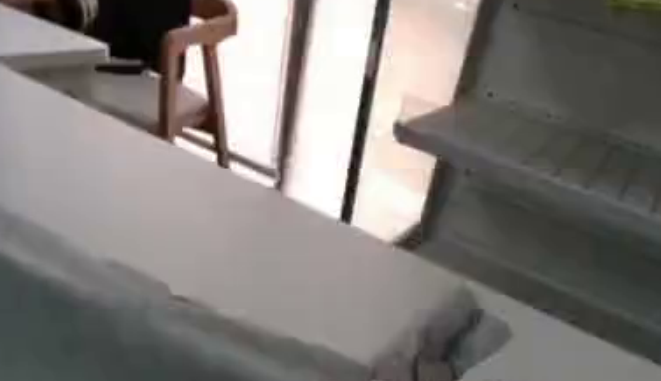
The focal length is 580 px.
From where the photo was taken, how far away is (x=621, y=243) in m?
1.233

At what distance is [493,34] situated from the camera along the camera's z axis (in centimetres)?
132.2

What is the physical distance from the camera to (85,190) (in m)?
0.542

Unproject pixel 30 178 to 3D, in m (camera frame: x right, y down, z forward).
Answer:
(-0.262, -0.009, 0.549)

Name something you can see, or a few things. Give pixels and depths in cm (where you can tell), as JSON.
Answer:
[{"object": "shirt", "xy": [25, 355]}, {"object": "table", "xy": [146, 179], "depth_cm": 58.0}]

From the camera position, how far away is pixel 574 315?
1242 mm

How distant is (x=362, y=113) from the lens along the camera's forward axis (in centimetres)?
102.5

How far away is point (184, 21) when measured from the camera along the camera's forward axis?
1952mm

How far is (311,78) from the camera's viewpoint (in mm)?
1950

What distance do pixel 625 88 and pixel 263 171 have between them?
4.318 feet

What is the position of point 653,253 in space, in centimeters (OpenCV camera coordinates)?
(71.0, 13.5, 119.6)

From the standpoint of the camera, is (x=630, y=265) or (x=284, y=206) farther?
(x=630, y=265)

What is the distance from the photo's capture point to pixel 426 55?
5.466 ft

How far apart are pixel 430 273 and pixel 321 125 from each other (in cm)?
151.0

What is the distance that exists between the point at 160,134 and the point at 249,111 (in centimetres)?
61.1

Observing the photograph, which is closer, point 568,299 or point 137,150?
point 137,150

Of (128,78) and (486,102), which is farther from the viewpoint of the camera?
(128,78)

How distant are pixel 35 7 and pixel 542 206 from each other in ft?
5.043
